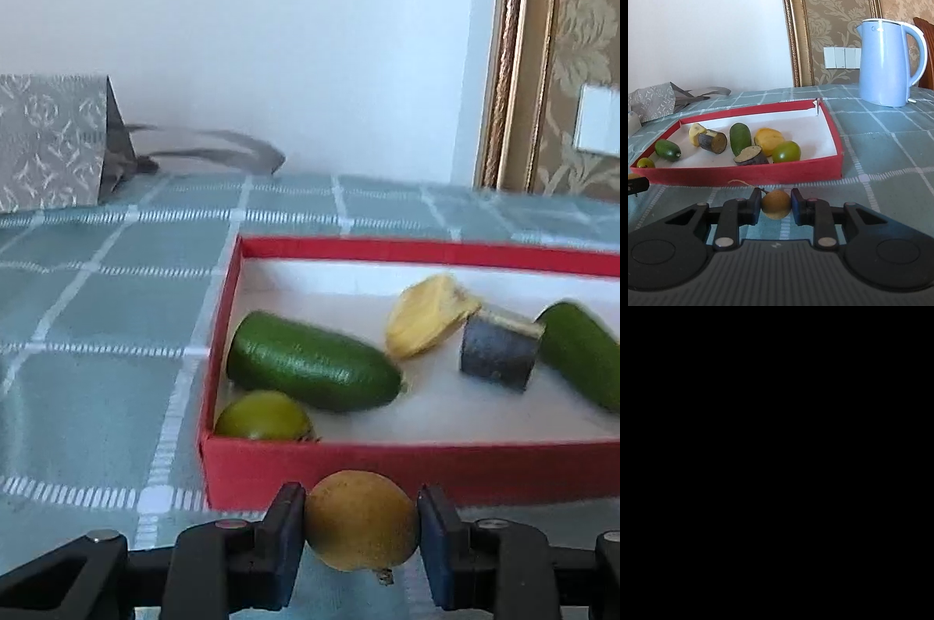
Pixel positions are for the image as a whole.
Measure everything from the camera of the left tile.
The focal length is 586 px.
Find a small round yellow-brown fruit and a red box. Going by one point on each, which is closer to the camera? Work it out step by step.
Small round yellow-brown fruit: pixel (361, 521), depth ≈ 13.6 cm
Red box: pixel (446, 462), depth ≈ 18.7 cm
Compare the depths: 13.6 < 18.7
Closer: small round yellow-brown fruit
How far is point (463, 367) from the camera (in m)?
0.270
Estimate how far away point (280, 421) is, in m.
0.192
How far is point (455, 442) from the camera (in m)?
0.240
